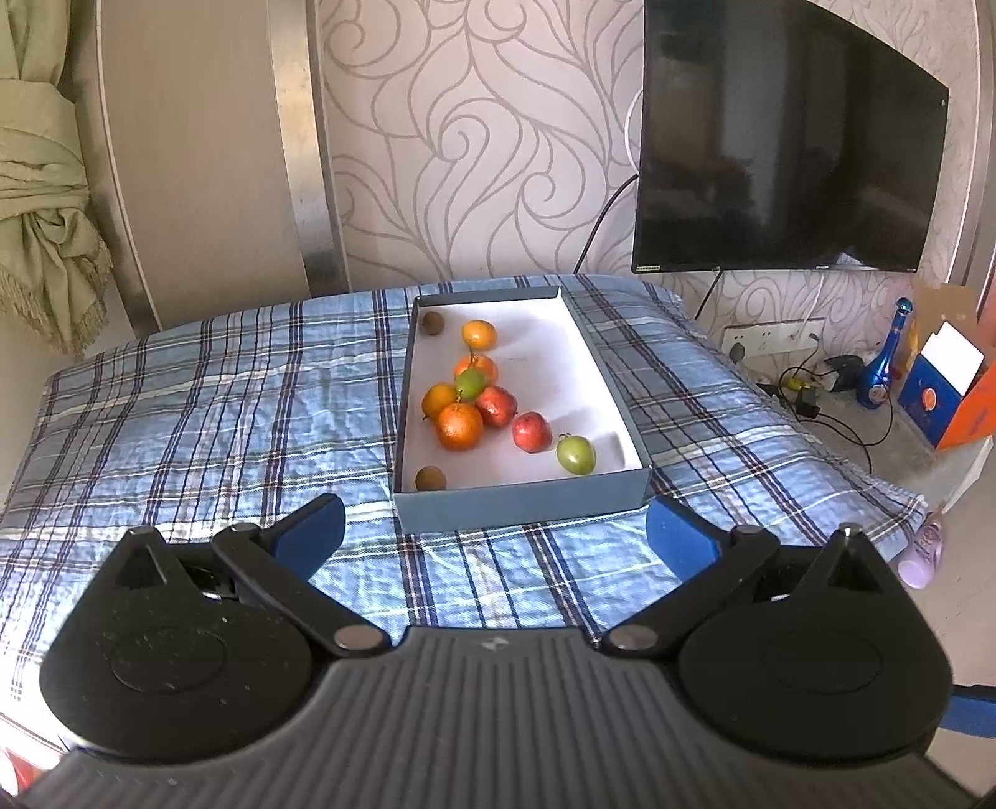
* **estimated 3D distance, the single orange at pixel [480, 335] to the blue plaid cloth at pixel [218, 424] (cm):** 28.8
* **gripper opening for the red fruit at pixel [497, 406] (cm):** 3.2
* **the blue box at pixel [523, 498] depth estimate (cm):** 29.6
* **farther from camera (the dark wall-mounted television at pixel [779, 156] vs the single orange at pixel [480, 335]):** dark wall-mounted television
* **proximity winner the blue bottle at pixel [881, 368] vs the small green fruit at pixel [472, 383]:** small green fruit
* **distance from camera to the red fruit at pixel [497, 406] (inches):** 14.8
